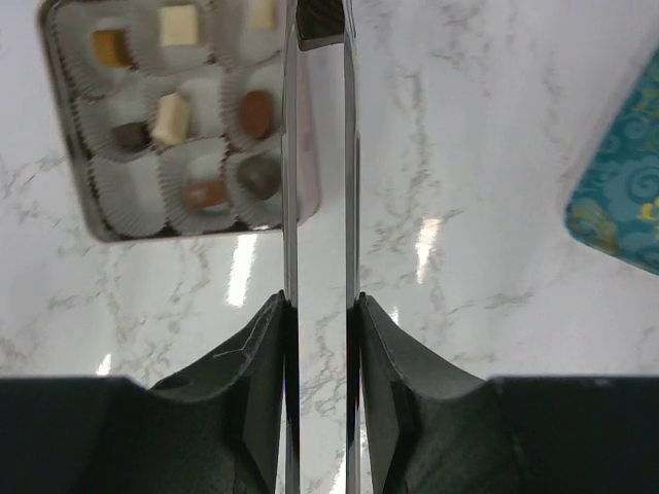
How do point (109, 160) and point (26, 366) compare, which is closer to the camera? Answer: Point (109, 160)
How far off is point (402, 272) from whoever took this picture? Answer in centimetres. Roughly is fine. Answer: Around 34cm
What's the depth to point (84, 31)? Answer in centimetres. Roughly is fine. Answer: Around 30cm
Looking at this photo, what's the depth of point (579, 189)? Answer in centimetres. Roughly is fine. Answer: Around 30cm
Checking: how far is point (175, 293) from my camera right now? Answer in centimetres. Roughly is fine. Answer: Around 38cm
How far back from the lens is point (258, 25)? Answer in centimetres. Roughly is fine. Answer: Around 29cm
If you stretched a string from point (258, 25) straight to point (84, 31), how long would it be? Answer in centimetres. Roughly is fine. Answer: Around 13cm
